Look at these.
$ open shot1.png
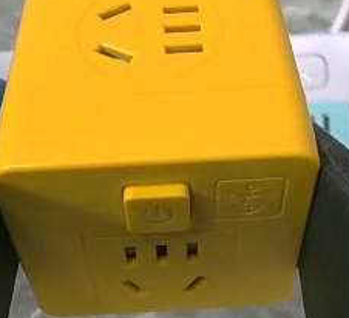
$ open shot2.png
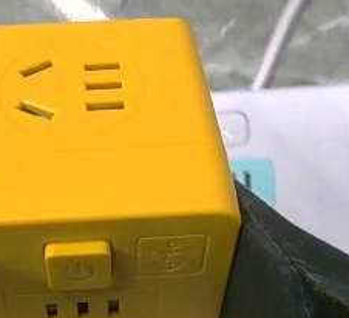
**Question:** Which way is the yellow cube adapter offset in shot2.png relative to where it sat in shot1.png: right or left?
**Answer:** left

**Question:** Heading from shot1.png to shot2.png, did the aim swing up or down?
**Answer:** up

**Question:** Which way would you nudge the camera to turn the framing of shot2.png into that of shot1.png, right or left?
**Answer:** left

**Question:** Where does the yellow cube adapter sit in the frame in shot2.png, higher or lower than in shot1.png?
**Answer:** lower

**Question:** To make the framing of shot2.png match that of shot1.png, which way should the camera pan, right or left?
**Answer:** left

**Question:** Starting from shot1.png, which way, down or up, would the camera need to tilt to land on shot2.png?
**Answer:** up

